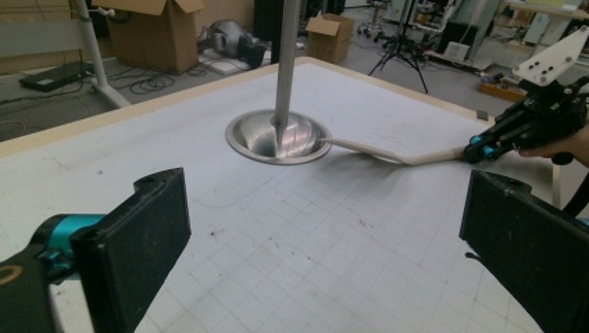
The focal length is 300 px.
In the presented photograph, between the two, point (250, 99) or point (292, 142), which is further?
point (250, 99)

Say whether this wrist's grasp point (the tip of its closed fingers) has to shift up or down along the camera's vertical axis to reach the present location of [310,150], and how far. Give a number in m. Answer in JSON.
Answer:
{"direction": "up", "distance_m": 0.028}

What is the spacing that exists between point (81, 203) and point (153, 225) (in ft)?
0.915

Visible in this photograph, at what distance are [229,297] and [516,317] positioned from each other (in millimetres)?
230

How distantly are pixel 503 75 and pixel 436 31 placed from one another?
39.71 inches

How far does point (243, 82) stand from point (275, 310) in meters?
0.452

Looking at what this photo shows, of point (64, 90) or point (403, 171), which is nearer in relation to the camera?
point (403, 171)

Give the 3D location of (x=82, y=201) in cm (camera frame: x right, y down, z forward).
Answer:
(-20.6, 3.4, 29.0)

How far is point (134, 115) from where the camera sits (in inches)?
17.08

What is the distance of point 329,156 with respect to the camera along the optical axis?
403 millimetres

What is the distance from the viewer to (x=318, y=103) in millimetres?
538

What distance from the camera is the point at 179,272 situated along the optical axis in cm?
24.0

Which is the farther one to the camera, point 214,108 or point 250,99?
point 250,99

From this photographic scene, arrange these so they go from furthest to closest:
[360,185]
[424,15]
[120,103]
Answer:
[424,15] → [120,103] → [360,185]

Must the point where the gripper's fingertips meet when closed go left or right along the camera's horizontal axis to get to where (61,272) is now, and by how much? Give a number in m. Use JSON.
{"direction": "left", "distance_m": 0.058}

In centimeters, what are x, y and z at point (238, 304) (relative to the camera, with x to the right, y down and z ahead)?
(-4.2, 10.4, 22.5)

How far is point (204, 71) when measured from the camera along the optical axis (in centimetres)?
226.9

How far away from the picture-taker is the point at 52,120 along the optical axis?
5.037 ft

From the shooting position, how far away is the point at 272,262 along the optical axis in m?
0.258

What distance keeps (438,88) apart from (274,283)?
2.768 metres

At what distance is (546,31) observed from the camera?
2.812 m

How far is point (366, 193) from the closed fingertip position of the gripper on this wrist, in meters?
0.247

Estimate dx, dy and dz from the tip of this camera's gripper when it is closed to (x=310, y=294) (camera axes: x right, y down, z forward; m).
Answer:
(0.003, 0.094, 0.124)

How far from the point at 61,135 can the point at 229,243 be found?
0.278 meters

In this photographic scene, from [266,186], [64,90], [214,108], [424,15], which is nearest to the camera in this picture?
[266,186]

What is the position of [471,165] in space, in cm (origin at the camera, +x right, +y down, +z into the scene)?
(25.0, -0.1, 42.5)

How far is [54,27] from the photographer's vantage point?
1523 millimetres
